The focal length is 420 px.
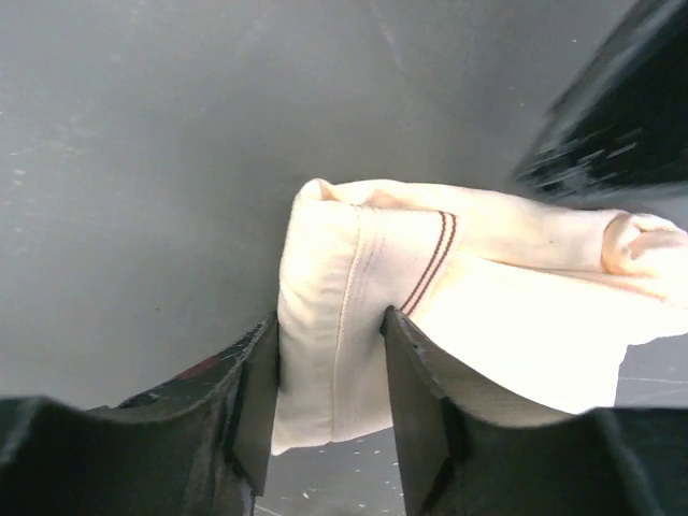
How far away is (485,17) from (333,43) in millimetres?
52

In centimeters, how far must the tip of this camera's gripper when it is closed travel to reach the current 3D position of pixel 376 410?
3.7

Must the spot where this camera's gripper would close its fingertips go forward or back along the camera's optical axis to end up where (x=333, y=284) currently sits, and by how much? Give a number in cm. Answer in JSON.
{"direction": "back", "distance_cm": 2.4}

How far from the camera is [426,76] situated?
0.444 feet

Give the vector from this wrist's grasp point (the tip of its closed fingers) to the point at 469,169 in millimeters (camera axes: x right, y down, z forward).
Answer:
(49, -54, 3)

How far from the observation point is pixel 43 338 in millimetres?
129

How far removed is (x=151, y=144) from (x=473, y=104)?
4.11 inches

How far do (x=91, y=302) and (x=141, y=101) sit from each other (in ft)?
0.206

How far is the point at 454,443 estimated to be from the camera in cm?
6.2

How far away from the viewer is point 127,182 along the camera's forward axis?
0.394 ft

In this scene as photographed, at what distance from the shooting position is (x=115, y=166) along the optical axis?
0.386 feet

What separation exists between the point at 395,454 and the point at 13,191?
0.178 m

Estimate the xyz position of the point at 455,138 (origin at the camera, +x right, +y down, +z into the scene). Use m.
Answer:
(0.039, -0.043, 0.146)

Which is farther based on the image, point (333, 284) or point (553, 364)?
point (553, 364)

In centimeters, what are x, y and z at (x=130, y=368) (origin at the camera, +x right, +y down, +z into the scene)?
(-7.2, 3.6, 14.1)

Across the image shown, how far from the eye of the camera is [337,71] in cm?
12.6

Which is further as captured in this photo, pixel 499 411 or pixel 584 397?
pixel 584 397

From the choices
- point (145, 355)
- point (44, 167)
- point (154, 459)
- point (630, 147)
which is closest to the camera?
point (154, 459)

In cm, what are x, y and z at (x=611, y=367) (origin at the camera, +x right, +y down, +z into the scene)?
(11.7, 4.6, 18.3)

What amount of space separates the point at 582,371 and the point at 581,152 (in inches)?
4.69

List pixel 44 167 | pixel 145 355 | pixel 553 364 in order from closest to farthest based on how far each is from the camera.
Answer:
1. pixel 44 167
2. pixel 145 355
3. pixel 553 364

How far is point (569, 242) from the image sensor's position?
0.514ft

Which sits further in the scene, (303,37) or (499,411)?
(303,37)

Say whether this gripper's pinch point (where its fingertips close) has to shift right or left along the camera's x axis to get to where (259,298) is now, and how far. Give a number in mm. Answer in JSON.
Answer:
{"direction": "left", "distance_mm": 25}

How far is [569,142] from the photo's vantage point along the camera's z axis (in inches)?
3.85

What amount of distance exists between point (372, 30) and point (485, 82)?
0.044 meters

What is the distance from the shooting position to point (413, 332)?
0.119 meters
